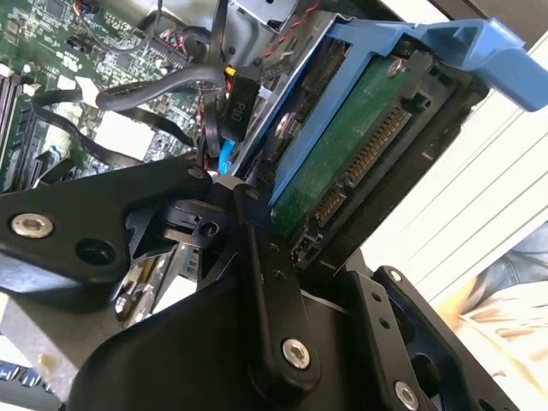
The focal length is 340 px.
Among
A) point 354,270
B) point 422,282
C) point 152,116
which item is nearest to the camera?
point 354,270

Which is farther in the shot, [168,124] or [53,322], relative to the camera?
[168,124]

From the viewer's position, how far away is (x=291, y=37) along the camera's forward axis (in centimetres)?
19.9

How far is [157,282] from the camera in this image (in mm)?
266

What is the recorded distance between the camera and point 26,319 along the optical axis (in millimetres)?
60

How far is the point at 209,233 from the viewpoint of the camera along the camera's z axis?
0.353 ft

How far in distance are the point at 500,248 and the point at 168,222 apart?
17.75 inches

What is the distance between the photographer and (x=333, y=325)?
0.086 m

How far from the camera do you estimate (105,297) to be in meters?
0.065

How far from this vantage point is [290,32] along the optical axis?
0.204 meters

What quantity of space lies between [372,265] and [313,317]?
36.8cm

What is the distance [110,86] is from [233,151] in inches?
5.93

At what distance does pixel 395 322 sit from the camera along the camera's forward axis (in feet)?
0.291

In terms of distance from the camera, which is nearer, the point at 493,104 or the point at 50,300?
the point at 50,300

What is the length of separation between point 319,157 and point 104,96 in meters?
0.086

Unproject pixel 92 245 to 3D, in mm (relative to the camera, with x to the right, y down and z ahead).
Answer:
(-36, 8, 68)

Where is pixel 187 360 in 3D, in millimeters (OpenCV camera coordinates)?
(-15, 28, 60)

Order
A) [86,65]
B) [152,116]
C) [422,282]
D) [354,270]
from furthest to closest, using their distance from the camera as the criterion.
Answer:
[422,282], [86,65], [152,116], [354,270]

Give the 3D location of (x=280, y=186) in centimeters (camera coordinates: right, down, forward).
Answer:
(0.3, -0.7, 12.8)

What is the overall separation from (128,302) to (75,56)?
9.70 inches

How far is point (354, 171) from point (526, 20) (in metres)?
0.108

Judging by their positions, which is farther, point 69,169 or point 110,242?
point 69,169

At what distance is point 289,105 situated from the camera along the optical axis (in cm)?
16.2
